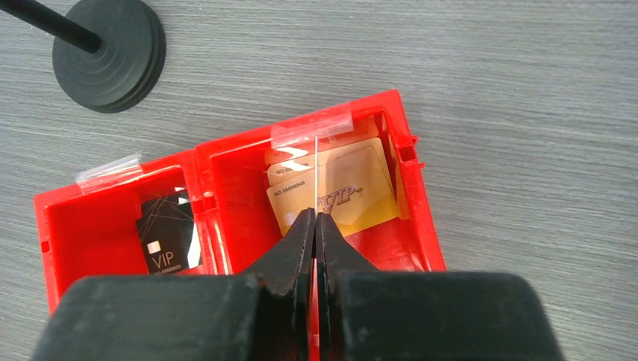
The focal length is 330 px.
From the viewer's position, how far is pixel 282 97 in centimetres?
26.7

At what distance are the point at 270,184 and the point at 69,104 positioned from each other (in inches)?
8.96

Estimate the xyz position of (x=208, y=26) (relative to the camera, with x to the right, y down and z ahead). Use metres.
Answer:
(-0.099, -0.136, 0.284)

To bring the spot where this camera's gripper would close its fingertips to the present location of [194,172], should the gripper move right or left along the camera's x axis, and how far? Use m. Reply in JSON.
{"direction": "left", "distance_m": 0.071}

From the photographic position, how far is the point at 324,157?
23.3 cm

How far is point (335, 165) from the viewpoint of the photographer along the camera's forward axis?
23.2 centimetres

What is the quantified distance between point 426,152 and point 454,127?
2.7 cm

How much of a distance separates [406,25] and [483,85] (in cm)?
7.4

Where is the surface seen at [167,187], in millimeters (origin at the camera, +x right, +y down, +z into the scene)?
(-109, 4, 231)

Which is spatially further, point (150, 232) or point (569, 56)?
point (150, 232)

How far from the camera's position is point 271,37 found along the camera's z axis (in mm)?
271

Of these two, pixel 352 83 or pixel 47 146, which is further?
pixel 47 146

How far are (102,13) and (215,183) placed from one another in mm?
220

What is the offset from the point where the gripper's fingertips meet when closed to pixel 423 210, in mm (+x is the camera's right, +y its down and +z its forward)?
(56, -2, 17)

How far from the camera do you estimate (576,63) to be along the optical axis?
227 millimetres

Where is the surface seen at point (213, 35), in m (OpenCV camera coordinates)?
(-0.094, -0.127, 0.282)

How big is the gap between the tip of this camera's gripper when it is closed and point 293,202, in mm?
91

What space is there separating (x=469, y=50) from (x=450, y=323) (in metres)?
0.26

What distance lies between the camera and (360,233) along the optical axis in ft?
0.79

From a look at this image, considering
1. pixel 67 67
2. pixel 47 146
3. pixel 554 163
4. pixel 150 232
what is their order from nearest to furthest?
pixel 554 163, pixel 150 232, pixel 67 67, pixel 47 146

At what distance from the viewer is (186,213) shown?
10.37 inches

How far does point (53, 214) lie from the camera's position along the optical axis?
0.691 feet

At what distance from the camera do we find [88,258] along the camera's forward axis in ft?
0.75

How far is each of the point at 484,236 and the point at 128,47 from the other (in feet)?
1.07

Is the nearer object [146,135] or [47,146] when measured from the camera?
[146,135]

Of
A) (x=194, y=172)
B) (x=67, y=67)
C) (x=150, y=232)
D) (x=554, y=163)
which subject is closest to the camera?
(x=194, y=172)

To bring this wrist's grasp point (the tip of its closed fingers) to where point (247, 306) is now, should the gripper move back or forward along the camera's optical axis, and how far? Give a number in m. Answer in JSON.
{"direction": "back", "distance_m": 0.116}
